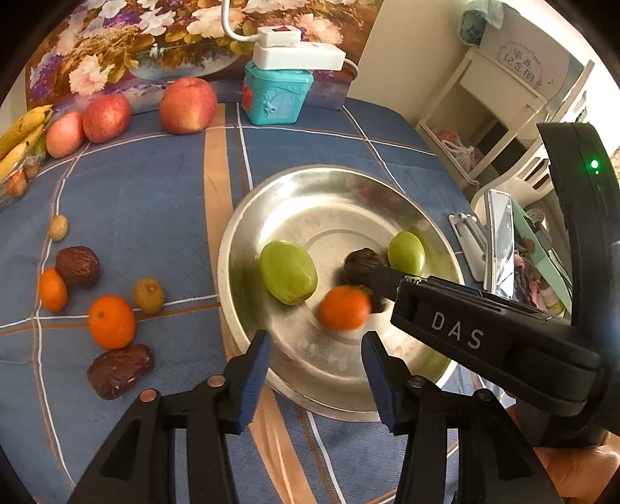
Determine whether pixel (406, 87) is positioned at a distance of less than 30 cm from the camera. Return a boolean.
False
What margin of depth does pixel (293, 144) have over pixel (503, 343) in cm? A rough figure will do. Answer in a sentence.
The range offset of pixel (293, 144) beyond pixel (503, 343) is 22 cm.
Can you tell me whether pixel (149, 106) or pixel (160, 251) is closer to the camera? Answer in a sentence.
Looking at pixel (149, 106) and pixel (160, 251), what sits nearer the lens is pixel (160, 251).
